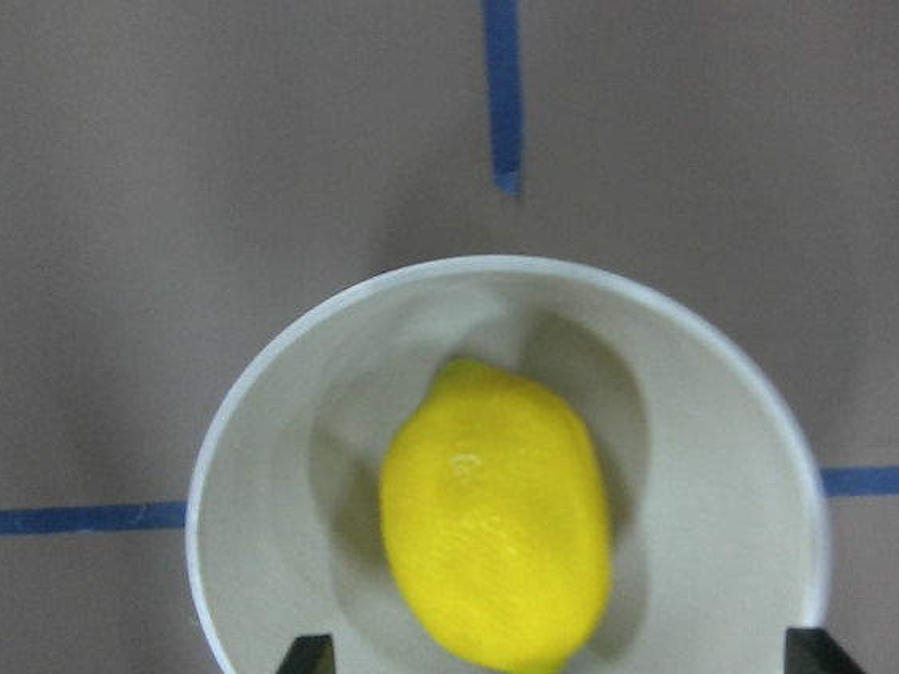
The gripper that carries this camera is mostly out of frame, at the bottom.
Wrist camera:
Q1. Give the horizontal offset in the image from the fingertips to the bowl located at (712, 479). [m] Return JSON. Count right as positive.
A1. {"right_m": 0.049}

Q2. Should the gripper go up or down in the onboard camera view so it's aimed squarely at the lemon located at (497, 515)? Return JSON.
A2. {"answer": "up"}

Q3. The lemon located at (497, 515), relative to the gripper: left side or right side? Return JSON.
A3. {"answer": "left"}

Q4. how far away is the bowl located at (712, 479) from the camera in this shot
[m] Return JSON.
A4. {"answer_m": 0.211}

